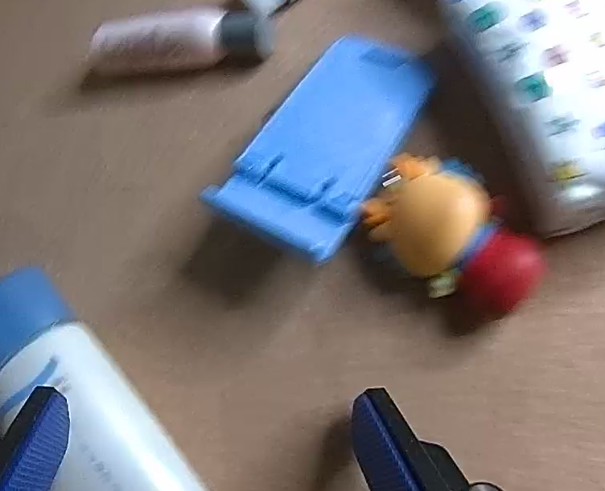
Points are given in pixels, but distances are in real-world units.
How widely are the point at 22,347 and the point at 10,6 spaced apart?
0.738ft

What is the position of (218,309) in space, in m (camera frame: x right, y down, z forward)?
(-0.025, 0.019, 0.145)

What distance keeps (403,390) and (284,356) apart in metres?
0.034

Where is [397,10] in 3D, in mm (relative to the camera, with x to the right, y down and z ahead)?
(36, -80, 157)

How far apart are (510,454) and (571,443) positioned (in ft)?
0.057

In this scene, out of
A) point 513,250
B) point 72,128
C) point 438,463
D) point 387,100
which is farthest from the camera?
point 72,128

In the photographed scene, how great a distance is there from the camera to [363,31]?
158 millimetres

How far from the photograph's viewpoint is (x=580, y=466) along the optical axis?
0.105 metres

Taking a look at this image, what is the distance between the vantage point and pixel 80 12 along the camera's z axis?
20.7cm

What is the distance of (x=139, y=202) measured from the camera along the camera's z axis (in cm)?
16.4

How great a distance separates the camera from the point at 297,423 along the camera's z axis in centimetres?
12.9

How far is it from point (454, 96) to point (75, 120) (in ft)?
0.480

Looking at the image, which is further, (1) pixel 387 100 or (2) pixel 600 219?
(1) pixel 387 100

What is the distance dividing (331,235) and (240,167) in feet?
0.106

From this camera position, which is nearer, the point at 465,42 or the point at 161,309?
the point at 465,42

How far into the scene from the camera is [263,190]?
0.428 feet

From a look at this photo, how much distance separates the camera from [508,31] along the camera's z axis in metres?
0.114

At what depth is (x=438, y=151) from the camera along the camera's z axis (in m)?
0.139

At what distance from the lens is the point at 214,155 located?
16.0cm

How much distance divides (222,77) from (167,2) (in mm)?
57

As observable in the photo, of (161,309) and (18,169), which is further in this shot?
(18,169)

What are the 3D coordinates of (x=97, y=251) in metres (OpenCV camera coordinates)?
(-0.071, 0.002, 0.163)

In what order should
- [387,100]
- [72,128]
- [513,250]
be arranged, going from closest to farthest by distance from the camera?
[513,250], [387,100], [72,128]
